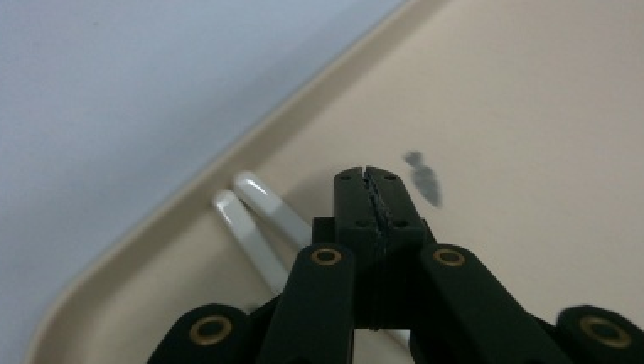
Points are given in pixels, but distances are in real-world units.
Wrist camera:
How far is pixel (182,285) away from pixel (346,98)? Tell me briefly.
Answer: The straight-line distance between pixel (182,285) and pixel (346,98) is 3.2 in.
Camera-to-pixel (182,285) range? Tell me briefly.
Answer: The camera depth at pixel (182,285) is 4.4 in.
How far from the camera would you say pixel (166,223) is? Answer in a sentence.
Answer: In this image, the depth of pixel (166,223) is roughly 4.3 in.
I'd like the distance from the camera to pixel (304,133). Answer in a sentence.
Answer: In this image, the depth of pixel (304,133) is roughly 5.0 in.
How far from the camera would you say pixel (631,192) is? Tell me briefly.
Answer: The camera is separated from pixel (631,192) by 5.0 in.
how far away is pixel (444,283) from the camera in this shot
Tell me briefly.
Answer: Pixel (444,283) sits 2.4 in from the camera.
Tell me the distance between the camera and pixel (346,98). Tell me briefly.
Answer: The z-distance from the camera to pixel (346,98) is 5.2 in.
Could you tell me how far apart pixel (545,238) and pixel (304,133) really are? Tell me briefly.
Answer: Between pixel (545,238) and pixel (304,133), the distance is 3.5 in.
